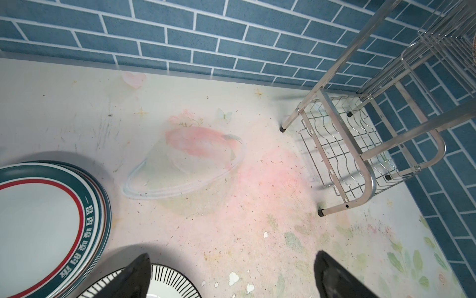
[INFO] range to the dish rack at (364,172) from gripper tips: 0.305 m
[INFO] the black-striped plate at (171,284) alignment move from the gripper's centerline: 0.095 m left, then 0.190 m down
[INFO] jaw tips to the black-striped plate at (171,284) forward along the gripper's pointing direction: 0.086 m
